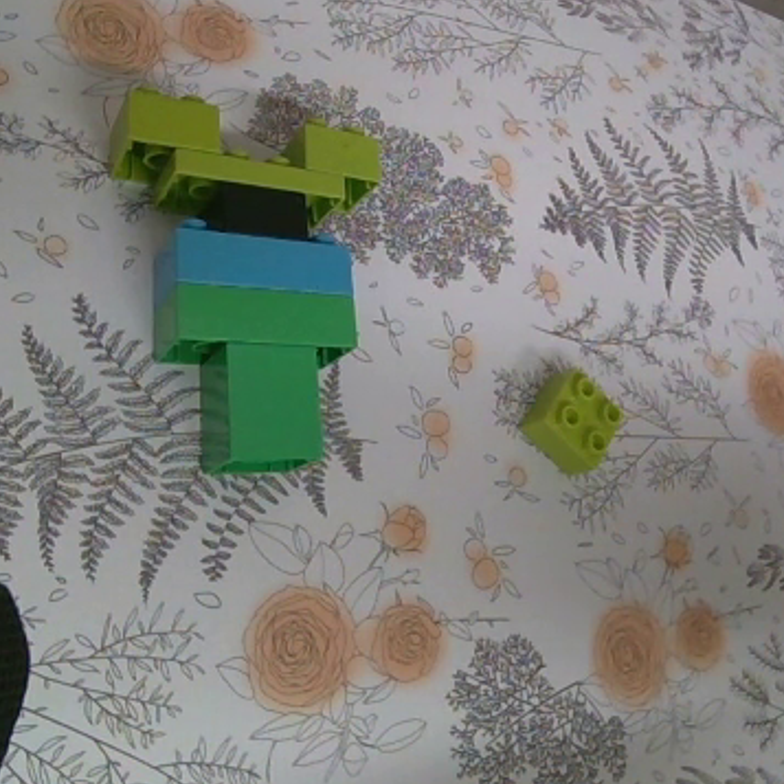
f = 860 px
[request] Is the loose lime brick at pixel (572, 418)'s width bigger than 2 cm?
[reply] Yes
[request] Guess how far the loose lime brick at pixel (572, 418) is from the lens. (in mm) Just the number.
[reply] 354
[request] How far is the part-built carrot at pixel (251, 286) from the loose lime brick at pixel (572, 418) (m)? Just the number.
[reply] 0.147
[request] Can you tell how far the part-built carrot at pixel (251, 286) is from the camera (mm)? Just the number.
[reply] 286
